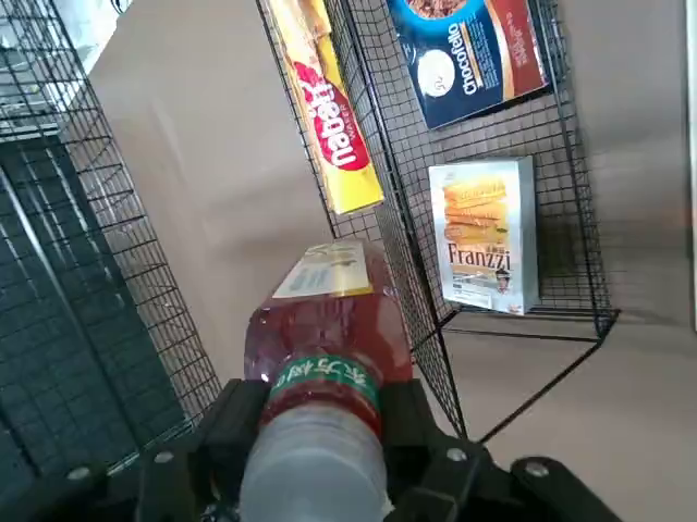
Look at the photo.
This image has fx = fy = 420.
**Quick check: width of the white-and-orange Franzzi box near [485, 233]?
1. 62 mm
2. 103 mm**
2

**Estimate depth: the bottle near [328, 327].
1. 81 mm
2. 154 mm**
2

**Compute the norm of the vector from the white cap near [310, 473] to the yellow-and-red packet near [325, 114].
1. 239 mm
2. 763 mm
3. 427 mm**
1

